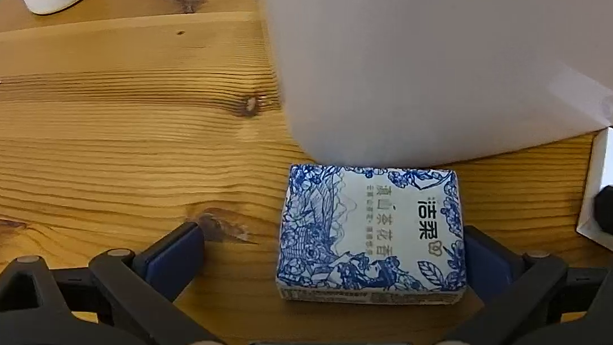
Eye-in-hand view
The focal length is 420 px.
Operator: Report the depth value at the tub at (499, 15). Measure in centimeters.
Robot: Maybe 9.8cm.
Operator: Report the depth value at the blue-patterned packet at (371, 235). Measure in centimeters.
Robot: Maybe 13.2cm.
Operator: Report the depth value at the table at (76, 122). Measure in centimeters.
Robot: Maybe 19.0cm.
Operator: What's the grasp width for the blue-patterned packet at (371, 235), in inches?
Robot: 2.4in, roughly.
